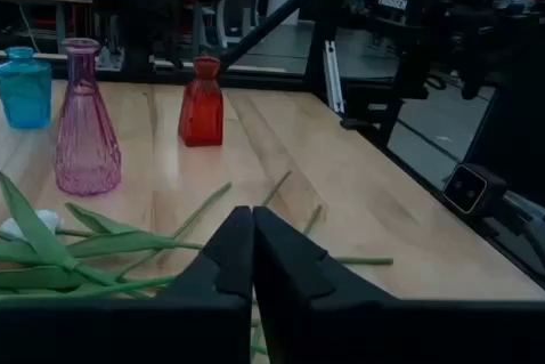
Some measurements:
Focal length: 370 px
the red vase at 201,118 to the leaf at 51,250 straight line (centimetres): 26.5
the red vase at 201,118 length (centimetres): 11.5
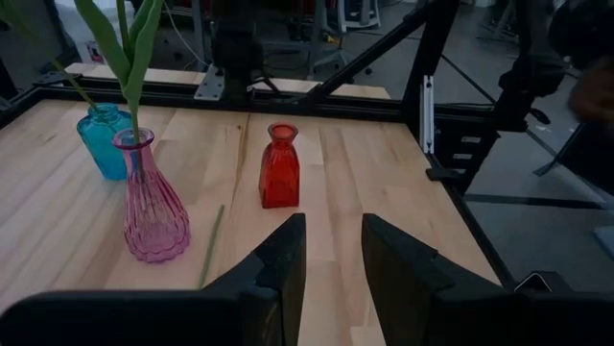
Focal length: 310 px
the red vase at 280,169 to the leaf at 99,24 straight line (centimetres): 24.9
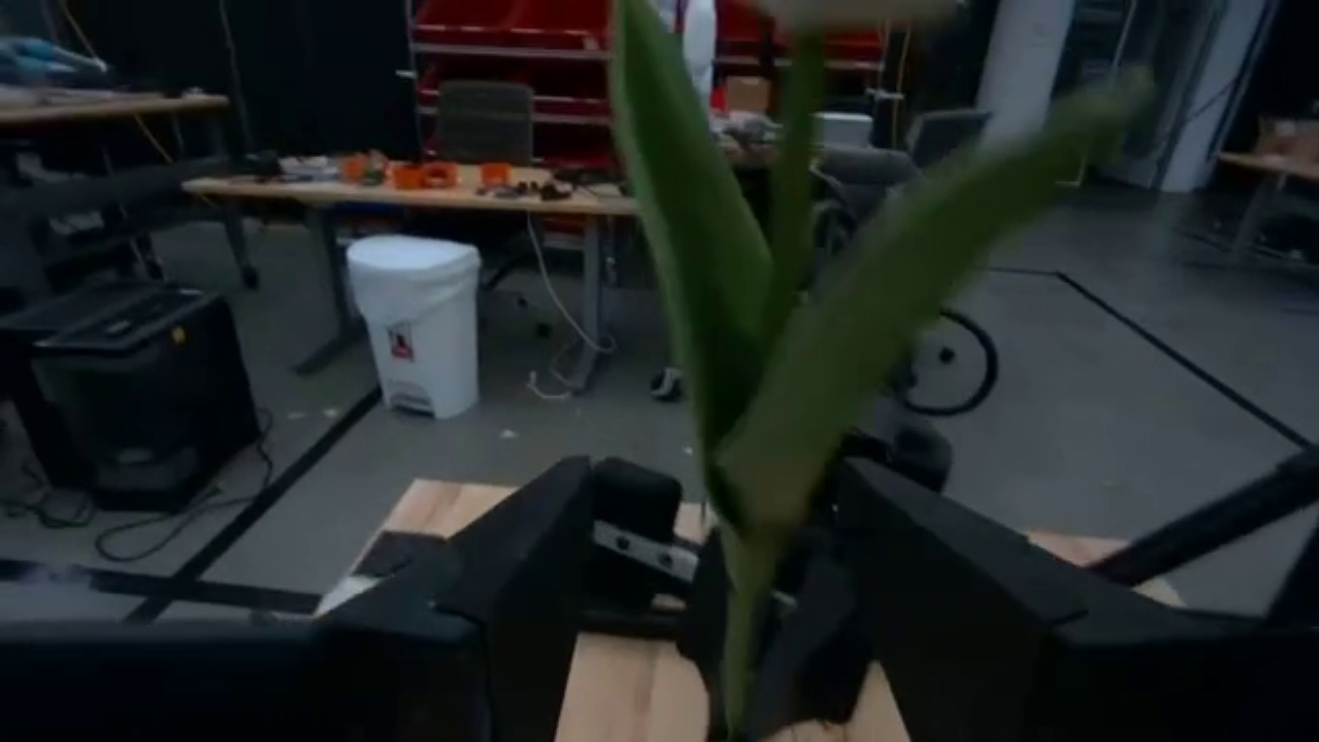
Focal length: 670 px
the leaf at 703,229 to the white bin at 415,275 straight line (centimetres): 231.8
